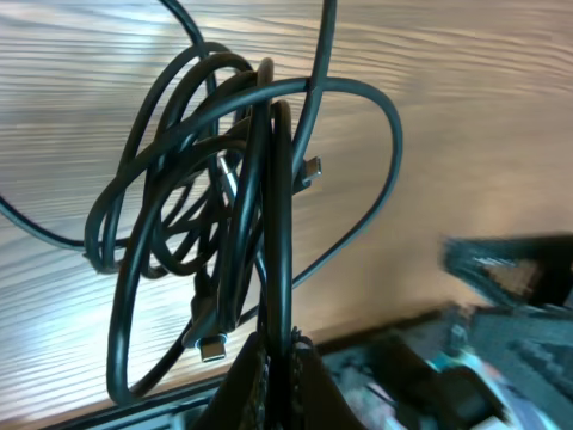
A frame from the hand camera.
measured depth of the spot at pixel column 10, row 116: 29 centimetres
the spot at pixel column 34, row 22 distance from the spot at pixel column 390, row 91: 33 centimetres
Distance (the spot at pixel column 10, row 116, the spot at pixel column 302, row 223): 28 centimetres
